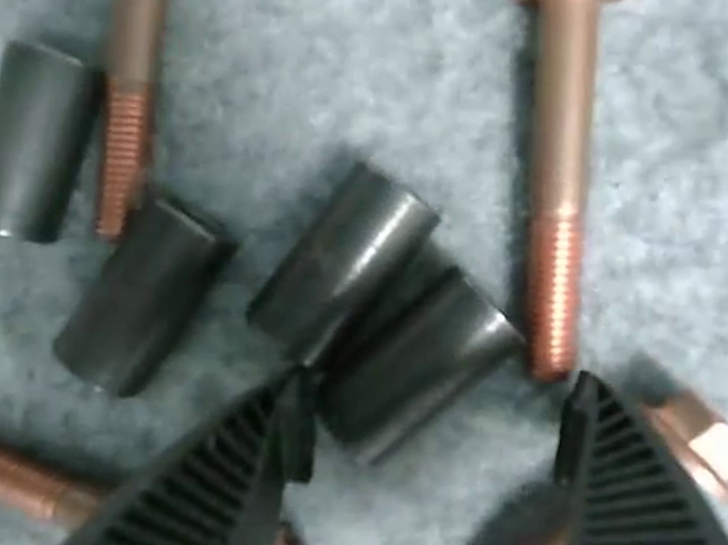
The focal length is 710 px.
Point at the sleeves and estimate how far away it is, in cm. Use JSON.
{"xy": [142, 292], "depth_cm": 11.7}
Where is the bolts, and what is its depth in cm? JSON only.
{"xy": [566, 117], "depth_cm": 11.5}
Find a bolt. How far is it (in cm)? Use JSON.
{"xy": [136, 38], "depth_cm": 12.5}
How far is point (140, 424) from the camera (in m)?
0.13
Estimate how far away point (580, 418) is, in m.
0.10
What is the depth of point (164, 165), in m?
0.13
